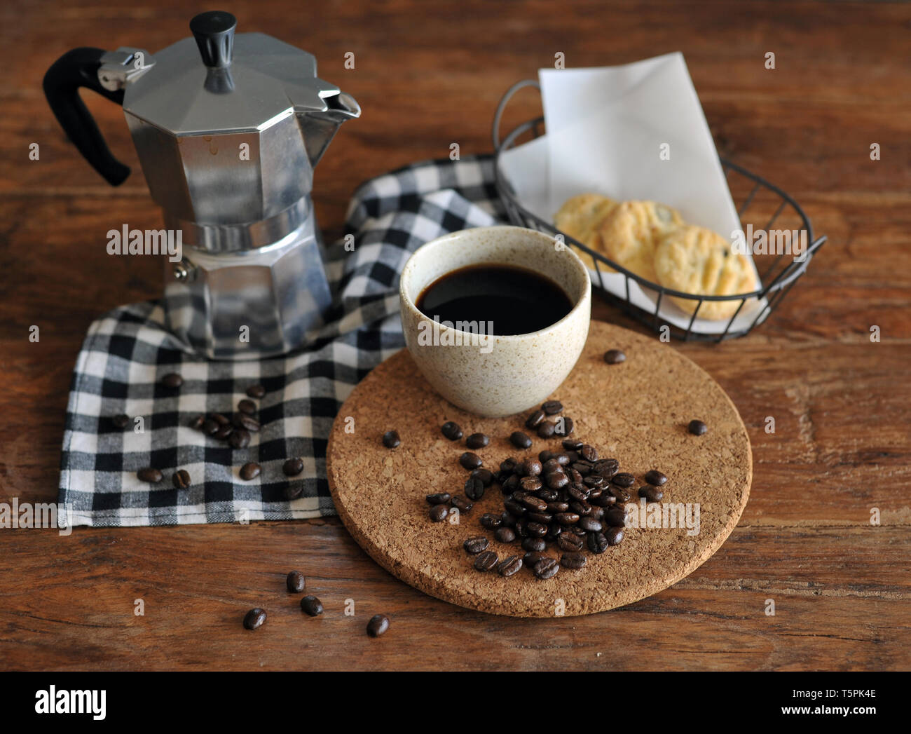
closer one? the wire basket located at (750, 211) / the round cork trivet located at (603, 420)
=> round cork trivet
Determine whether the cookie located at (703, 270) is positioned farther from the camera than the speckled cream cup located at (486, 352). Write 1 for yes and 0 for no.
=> 1
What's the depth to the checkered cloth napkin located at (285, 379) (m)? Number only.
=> 0.652
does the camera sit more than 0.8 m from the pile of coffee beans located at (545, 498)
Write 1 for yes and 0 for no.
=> 0
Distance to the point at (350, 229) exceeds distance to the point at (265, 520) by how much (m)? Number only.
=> 0.147
